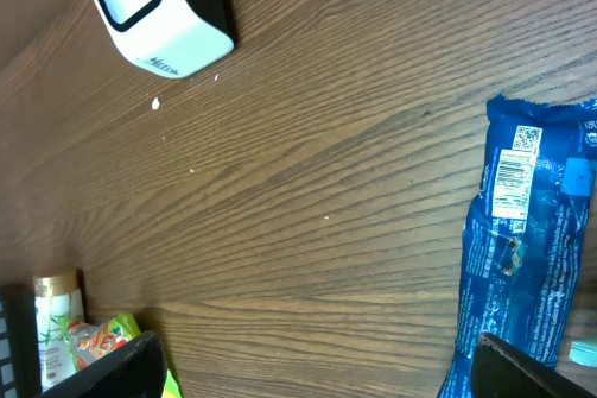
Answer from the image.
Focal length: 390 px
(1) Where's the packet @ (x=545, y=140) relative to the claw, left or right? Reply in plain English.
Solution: Easy: right.
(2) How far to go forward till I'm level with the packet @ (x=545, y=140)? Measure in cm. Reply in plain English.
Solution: 11.1 cm or so.
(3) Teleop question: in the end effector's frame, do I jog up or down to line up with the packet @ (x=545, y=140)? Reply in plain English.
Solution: Move the gripper up.
